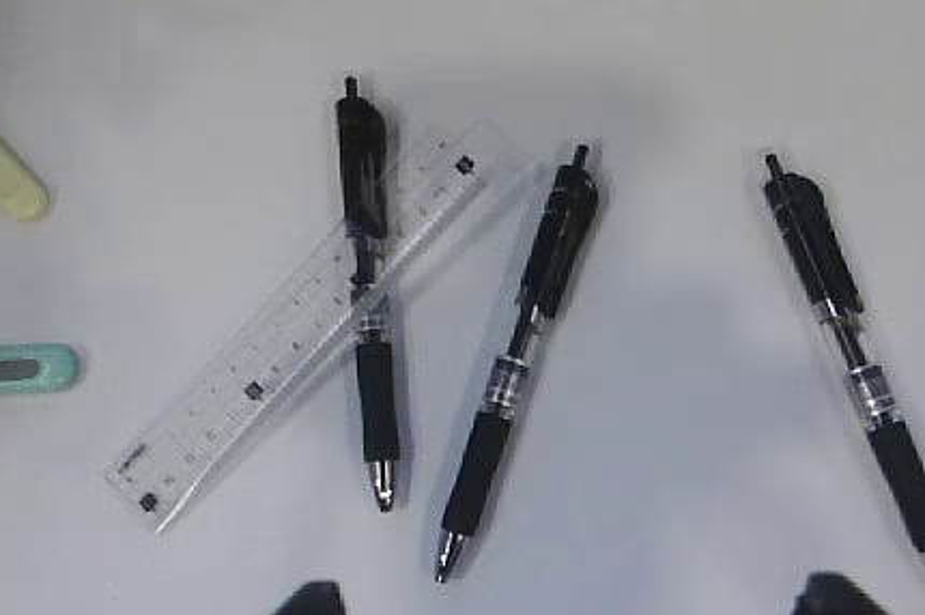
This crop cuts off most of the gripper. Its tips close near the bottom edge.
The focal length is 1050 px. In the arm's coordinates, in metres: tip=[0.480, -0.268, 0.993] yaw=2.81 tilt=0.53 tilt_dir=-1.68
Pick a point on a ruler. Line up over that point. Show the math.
Ruler: at (450, 175)
Going straight down, the gripper lands at: (634, 527)
Gap right in the image: about -0.058 m
Gap up in the image: about 0.112 m
Image right, in the arm's axes = (cos(yaw), sin(yaw)) = (cos(2.81), sin(2.81)) = (-0.946, 0.326)
Image up, in the arm's axes = (-sin(yaw), cos(yaw)) = (-0.326, -0.946)
Move = gap right * image right + gap up * image up = -0.058 * (-0.946, 0.326) + 0.112 * (-0.326, -0.946) = (0.018, -0.125) m
New position = tip + move = (0.480, -0.268) + (0.018, -0.125) = (0.498, -0.393) m
Length of the move = sqrt(0.018^2 + (-0.125)^2) = 0.126 m
Lined up before moving (within 0.02 m)? 0.126 >= 0.02, so no
